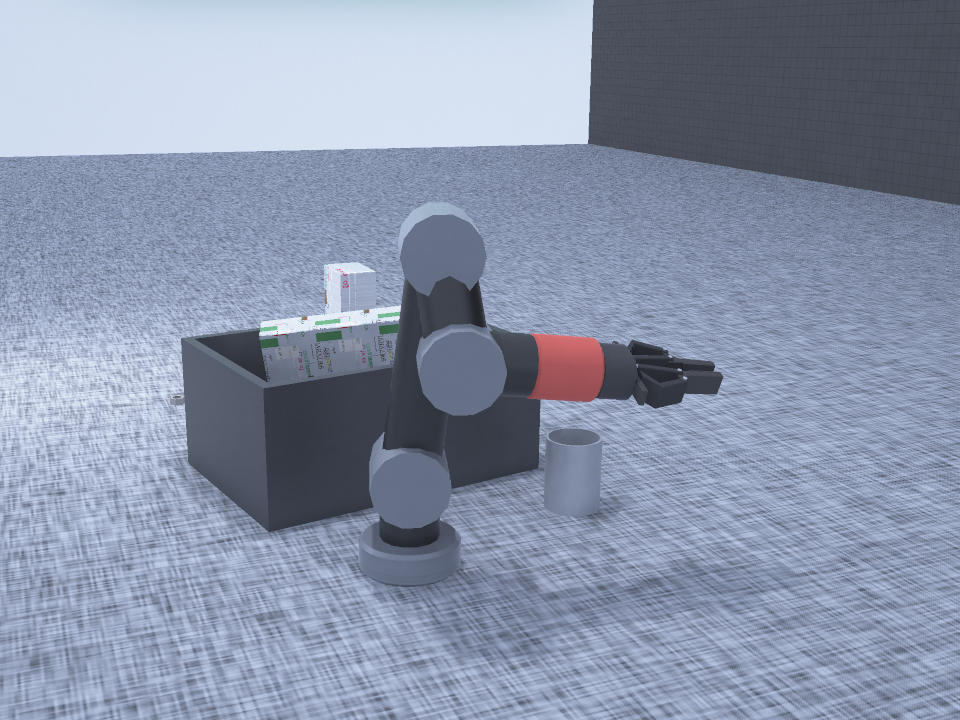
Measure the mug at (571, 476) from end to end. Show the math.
Actual span: about 10.9 cm
Edge pixels: (570, 515), (574, 428)
Span in pixels = sqrt((574 - 570)^2 + (515 - 428)^2) = 87 px
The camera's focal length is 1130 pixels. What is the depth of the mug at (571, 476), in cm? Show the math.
Distance from the camera = focal length * actual span / span in pixels = 1130 * 10.9 / 87 = 141.6 cm
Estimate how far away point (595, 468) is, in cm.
132.4
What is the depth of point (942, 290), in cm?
263.4
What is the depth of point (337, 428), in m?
1.295
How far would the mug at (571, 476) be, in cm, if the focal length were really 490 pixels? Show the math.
Distance from the camera = focal length * actual span / span in pixels = 490 * 10.9 / 87 = 61.4 cm
